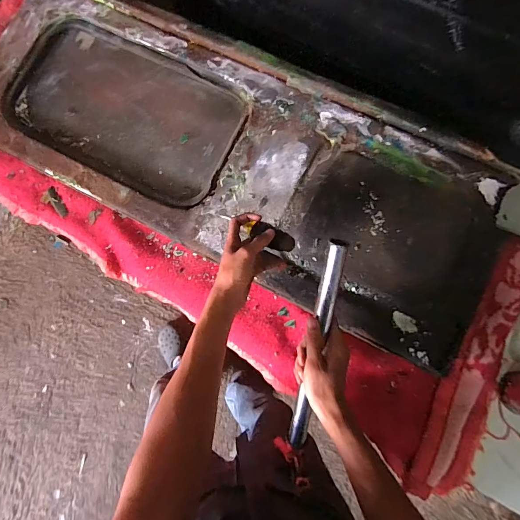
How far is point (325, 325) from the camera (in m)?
0.489
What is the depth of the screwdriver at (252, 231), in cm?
56.1
